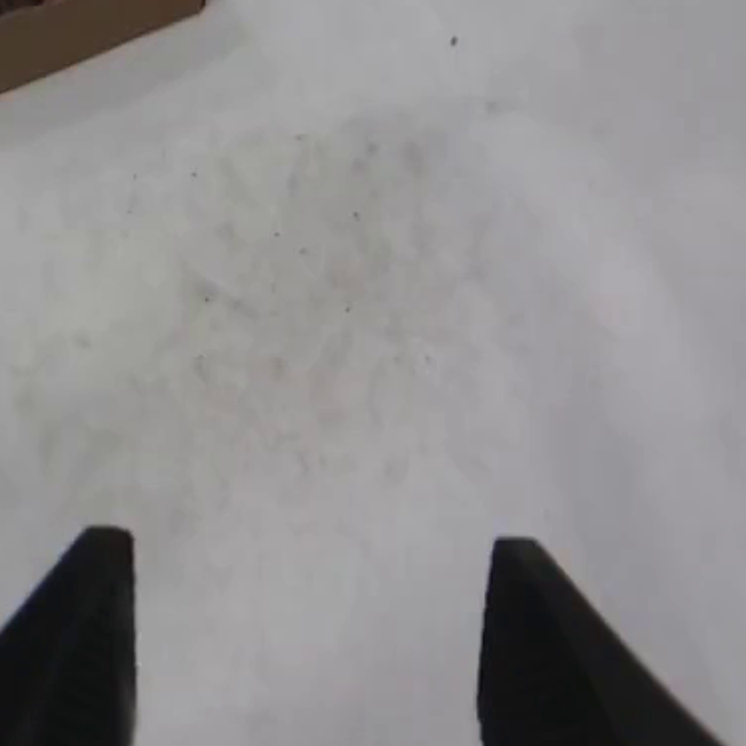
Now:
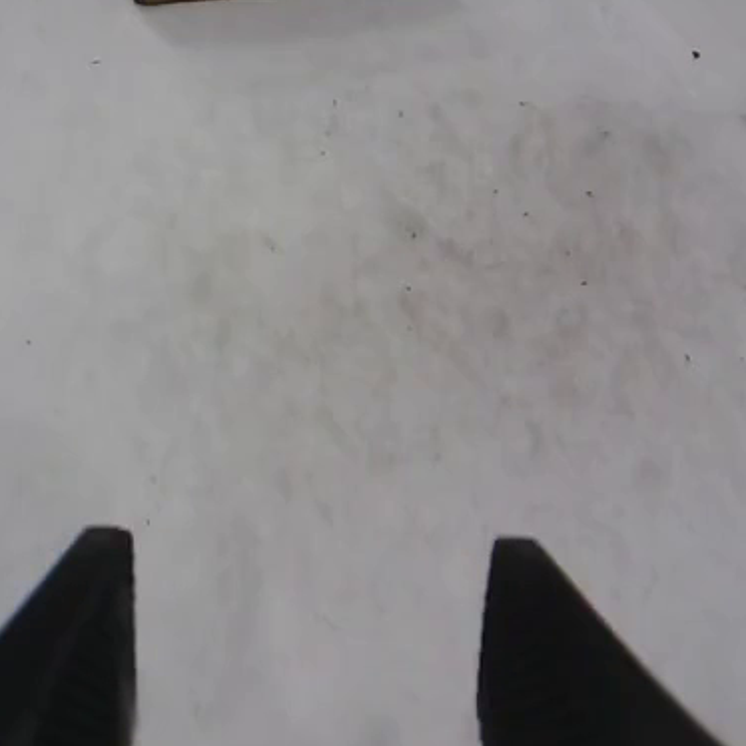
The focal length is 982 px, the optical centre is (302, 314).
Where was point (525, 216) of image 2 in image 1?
[300, 257]
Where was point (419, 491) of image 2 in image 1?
[219, 537]
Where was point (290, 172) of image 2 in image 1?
[96, 260]
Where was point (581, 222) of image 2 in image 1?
[348, 252]
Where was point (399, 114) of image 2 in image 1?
[188, 176]
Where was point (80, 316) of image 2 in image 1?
out of view
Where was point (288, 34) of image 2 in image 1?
[83, 112]
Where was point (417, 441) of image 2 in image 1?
[215, 494]
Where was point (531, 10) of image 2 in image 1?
[304, 27]
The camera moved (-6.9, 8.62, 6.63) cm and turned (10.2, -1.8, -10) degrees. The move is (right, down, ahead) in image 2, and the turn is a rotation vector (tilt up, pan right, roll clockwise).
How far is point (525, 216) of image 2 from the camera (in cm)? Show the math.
Same point in image 1: (300, 257)
Lens distortion: small
Corrected for the turn = (300, 257) rotated by (-10.2, 1.8, 10) degrees = (326, 435)
Shift in y = 435 − 216 = 219 px
Pixels from centre = 435 − 314 = 121 px
Depth = (focal length × move down − pixels from centre × move ahead) ÷ shift = (982 × 8.62 − 121 × 6.63) ÷ 219 = (8464.84 − 802.23) ÷ 219 = 7662.61 ÷ 219 = 35.0 cm
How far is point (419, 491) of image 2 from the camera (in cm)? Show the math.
Same point in image 1: (219, 537)
Lens distortion: small
Corrected for the turn = (219, 537) rotated by (-10.2, 1.8, 10) degrees = (191, 712)
Shift in x = 191 − 419 = -228 px
Pixels from centre = 191 − 302 = -111 px
Depth = (focal length × move right − pixels from centre × move ahead) ÷ shift = (982 × (-6.9) − (-111) × 6.63) ÷ (-228) = (-6775.8 − (-735.93)) ÷ (-228) = -6039.87 ÷ (-228) = 26.5 cm
